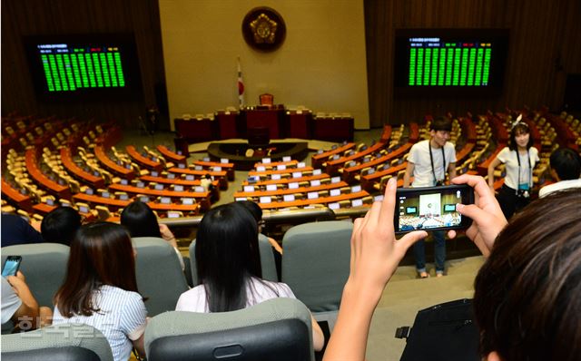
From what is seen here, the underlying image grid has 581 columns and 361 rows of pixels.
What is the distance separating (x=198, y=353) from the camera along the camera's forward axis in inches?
39.7

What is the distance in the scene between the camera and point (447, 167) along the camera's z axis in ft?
13.4

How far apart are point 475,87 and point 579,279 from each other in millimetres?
14772

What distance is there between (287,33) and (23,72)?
30.0ft

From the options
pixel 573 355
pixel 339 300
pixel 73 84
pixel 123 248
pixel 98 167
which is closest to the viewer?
pixel 573 355

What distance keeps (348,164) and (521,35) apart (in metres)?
8.53

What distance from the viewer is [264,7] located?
13414 mm

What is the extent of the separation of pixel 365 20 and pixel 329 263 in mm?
12904

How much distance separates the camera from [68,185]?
859 cm

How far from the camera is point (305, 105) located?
47.4ft

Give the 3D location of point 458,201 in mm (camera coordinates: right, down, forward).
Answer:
(606, 77, 1556)

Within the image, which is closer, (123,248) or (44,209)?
(123,248)

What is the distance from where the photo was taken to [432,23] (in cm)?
1366

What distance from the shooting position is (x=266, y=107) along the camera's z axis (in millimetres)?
13383

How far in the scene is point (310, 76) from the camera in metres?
14.2

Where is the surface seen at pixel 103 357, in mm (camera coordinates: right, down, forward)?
(-473, 450, 1097)

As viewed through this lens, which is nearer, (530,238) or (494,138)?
(530,238)

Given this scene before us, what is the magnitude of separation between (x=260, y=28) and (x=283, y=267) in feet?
40.7

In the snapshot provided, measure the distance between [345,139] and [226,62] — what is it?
184 inches

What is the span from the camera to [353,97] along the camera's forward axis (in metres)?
14.3

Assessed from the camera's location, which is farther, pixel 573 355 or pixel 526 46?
pixel 526 46

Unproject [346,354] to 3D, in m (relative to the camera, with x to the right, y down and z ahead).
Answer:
(0.09, 0.29, 0.72)

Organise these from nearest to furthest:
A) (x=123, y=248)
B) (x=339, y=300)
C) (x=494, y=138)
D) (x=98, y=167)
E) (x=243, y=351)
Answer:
(x=243, y=351) < (x=123, y=248) < (x=339, y=300) < (x=98, y=167) < (x=494, y=138)
